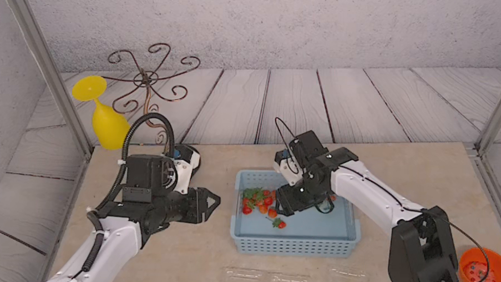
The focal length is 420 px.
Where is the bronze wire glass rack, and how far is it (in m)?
(148, 80), 0.939 m
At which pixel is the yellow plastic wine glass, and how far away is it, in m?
(106, 123), 0.954 m
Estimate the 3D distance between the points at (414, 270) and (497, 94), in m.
0.744
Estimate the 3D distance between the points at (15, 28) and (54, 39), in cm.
8.6
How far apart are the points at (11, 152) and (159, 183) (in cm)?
41.8
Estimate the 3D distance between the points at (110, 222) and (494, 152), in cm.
109.6
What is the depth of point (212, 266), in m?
0.986
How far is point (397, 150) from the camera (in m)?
1.236
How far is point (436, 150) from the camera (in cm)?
123.6
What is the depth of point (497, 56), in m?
1.049
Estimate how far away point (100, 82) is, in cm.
91.2
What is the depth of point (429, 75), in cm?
109.0
